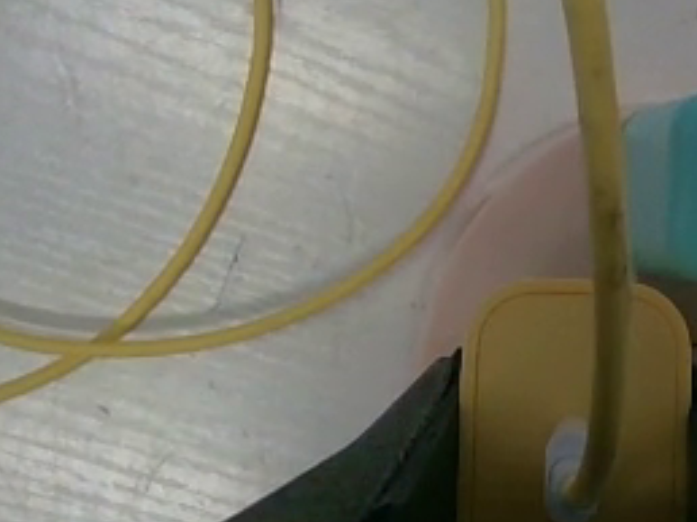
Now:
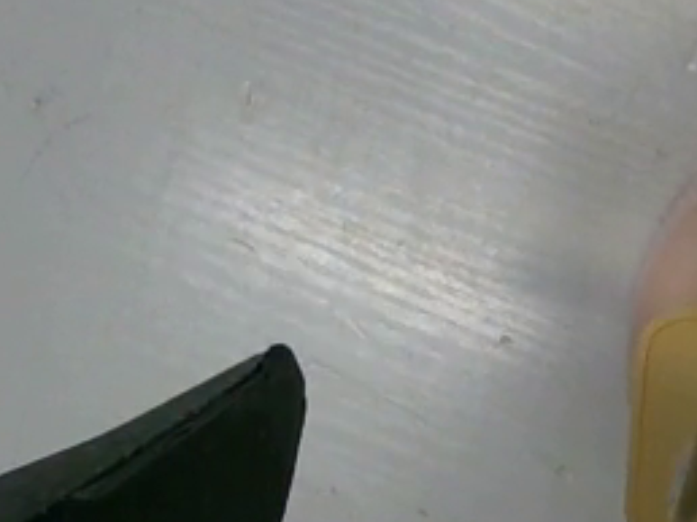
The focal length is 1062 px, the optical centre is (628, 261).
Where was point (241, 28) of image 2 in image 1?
out of view
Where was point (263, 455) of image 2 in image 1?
on the gripper
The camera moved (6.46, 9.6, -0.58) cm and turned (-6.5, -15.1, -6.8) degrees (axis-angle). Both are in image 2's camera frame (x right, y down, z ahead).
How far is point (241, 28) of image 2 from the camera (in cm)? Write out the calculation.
Match in image 1: out of view, so can't triangulate
Estimated depth ≈ 23.4 cm
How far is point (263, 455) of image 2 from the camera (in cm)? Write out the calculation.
Match in image 1: it moves with the camera, so can't triangulate
Estimated depth ≈ 13.5 cm
